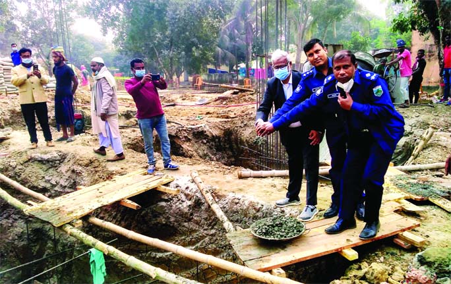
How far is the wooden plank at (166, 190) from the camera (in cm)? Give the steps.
Edge pixels: (156, 187), (179, 193)
Physical size ~ 32.4 cm
Size in pixels = sqrt((179 - 156)**2 + (193 - 187)**2) = 24 px
Focal length ~ 340 px
Depth = focal length * physical size / size in pixels = 340 * 32.4 / 24 = 459.0 cm
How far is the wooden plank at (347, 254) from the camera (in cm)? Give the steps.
Edge pixels: (342, 249), (357, 259)
Physical size ~ 14.6 cm
Size in pixels = sqrt((357 - 342)**2 + (259 - 249)**2) = 18 px
Depth = focal length * physical size / size in pixels = 340 * 14.6 / 18 = 275.8 cm
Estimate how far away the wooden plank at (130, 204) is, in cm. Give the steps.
Edge pixels: (120, 200), (140, 207)
Physical size ~ 29.0 cm
Size in pixels = sqrt((140 - 120)**2 + (207 - 200)**2) = 21 px
Depth = focal length * physical size / size in pixels = 340 * 29.0 / 21 = 469.5 cm
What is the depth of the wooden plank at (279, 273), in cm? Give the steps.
Edge pixels: (270, 271), (286, 274)
Physical size ~ 12.5 cm
Size in pixels = sqrt((286 - 270)**2 + (274 - 271)**2) = 16 px
Depth = focal length * physical size / size in pixels = 340 * 12.5 / 16 = 265.6 cm
